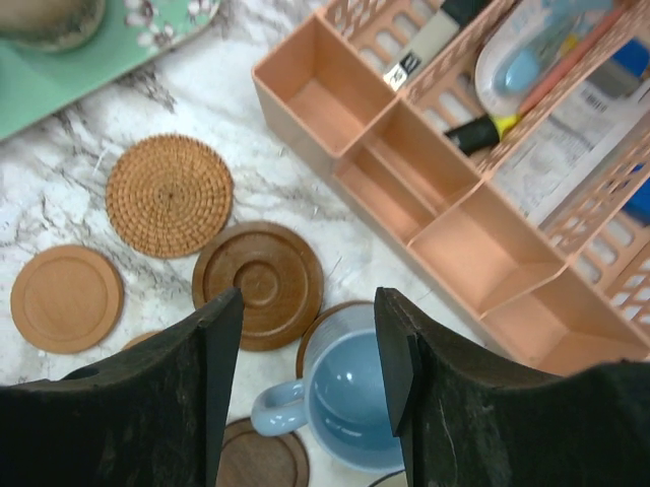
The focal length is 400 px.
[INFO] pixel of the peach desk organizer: (x=427, y=172)
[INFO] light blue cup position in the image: (x=355, y=396)
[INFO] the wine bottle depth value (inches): not found
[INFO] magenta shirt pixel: no magenta shirt in view
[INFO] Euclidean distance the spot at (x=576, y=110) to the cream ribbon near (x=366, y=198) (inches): not in view
